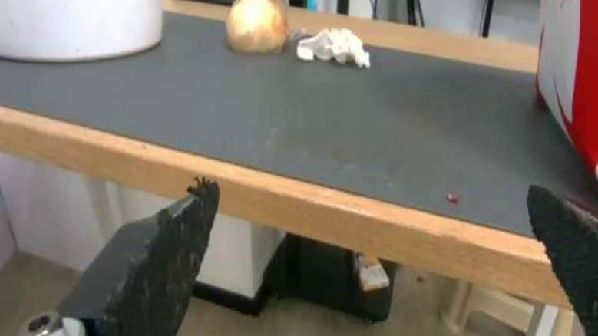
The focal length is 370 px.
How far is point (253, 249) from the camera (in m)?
1.227
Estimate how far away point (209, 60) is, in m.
0.460
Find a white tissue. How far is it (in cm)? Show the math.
Location: (340, 45)
Endpoints: (299, 42), (363, 49)
Apparent size = sqrt((363 - 299)^2 + (49 - 42)^2) = 64 px
Physical size ≈ 8.4 cm
Depth = focal length * physical size / apparent size = 370 * 8.4 / 64 = 48.6 cm
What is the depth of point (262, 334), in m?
1.213
